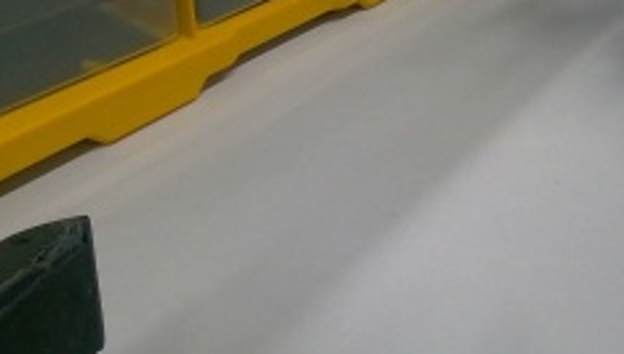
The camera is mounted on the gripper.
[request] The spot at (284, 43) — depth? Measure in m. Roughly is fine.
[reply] Around 0.33 m
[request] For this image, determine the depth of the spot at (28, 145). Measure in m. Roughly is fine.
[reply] Around 0.22 m
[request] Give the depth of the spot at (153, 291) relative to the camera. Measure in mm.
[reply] Around 192 mm
